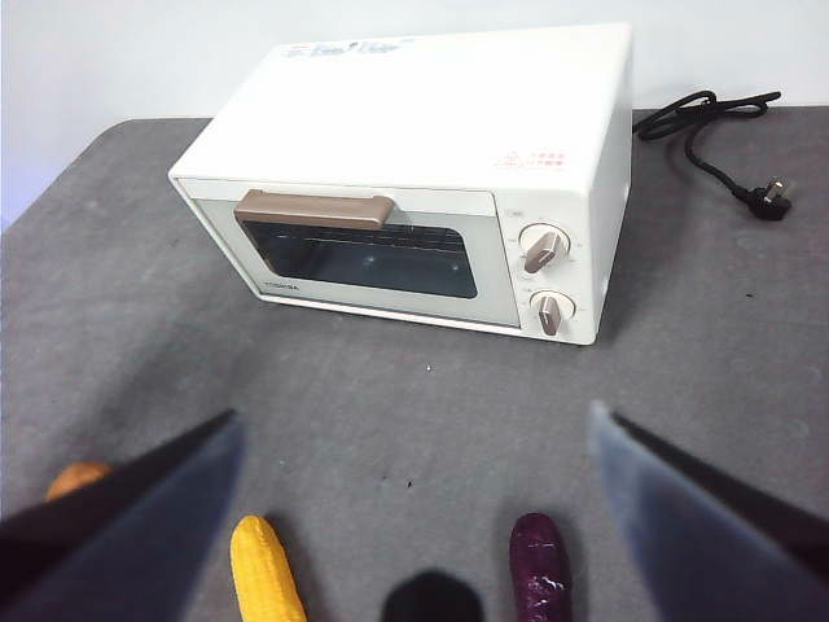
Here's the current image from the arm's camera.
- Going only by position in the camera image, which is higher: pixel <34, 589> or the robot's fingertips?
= the robot's fingertips
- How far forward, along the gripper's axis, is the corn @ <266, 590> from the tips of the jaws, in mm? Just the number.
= 206
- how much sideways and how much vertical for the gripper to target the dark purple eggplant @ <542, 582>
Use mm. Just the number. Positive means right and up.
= [+78, -237]
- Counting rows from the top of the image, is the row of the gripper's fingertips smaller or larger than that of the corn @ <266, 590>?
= smaller
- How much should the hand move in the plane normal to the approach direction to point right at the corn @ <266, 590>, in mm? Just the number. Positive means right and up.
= [-114, -270]
